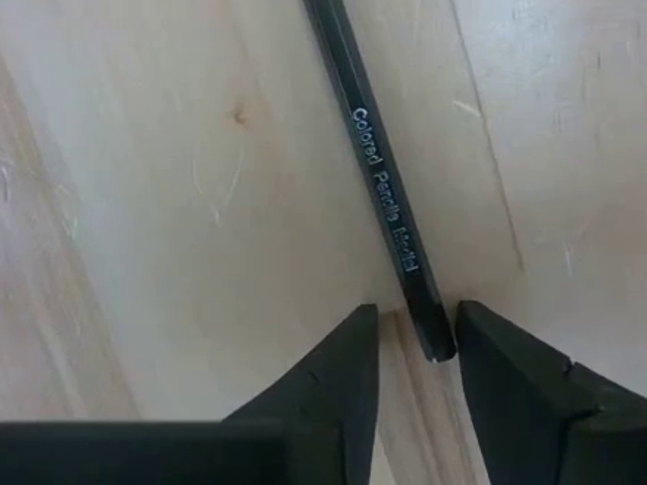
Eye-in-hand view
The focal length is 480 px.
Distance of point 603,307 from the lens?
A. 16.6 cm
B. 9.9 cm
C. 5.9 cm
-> B
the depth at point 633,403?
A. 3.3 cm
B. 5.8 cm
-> B
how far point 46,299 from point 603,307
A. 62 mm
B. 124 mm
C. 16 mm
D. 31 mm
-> B
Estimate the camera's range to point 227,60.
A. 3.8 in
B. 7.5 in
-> A
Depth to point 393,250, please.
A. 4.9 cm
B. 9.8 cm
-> B
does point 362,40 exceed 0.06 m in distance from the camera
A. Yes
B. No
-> A
